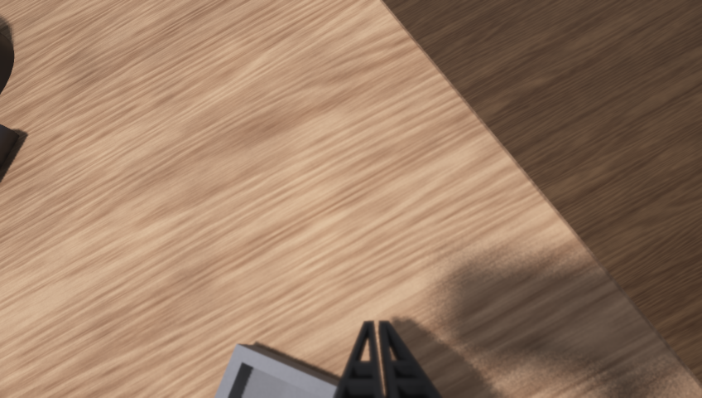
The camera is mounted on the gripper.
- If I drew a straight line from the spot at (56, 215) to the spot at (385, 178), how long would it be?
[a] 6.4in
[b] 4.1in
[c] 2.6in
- [a]
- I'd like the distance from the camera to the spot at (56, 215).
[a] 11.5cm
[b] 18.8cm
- [b]
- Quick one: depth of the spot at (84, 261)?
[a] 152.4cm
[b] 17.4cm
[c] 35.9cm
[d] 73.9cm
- [b]
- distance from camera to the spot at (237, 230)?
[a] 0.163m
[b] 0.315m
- [a]
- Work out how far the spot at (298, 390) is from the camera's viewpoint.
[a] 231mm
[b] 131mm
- [b]
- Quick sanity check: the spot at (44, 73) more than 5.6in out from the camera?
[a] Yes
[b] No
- [a]
